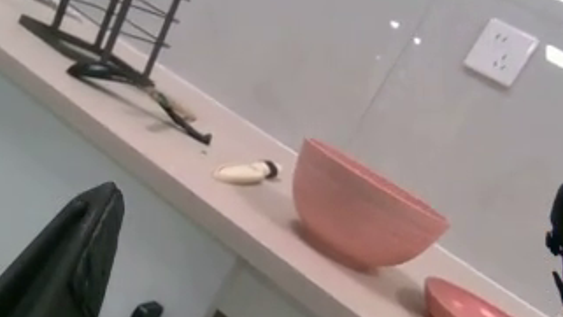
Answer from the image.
Prompt: When you look at this picture and think about how far things are from the camera, which would you say is nearer, the spot at pixel [13, 298] or the spot at pixel [206, 48]?
Response: the spot at pixel [13, 298]

Prompt: When you look at this picture and think about how far things are from the camera, which would you say is nearer, the spot at pixel [225, 84] or the spot at pixel [420, 72]?
Response: the spot at pixel [420, 72]

Prompt: When you look at this picture and think about how far things are from the camera, which would you say is nearer, the spot at pixel [320, 77] or the spot at pixel [0, 163]?
Response: the spot at pixel [0, 163]

Prompt: Find the distance between the spot at pixel [420, 72] and the spot at pixel [206, 48].
Response: 18.6 in

